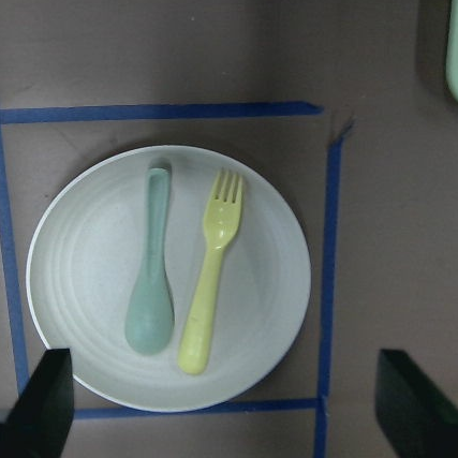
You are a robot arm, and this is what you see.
From the camera's perspective, is 'to the right of the fork at 220,219' a wrong description of where the spoon at 149,326 is?
=> Yes.
Suppose the plate at 85,251 and a cup placed at the exact middle of the image trade positions. Which way does the cup travel, right or left?
=> Left.
Compared with the fork at 220,219, which side edge of the frame is the spoon at 149,326 farther from, left or right?
=> Right.
To crop the fork at 220,219 out of the photo while keeping the spoon at 149,326, which edge should you trim from: bottom or top?
=> Top.
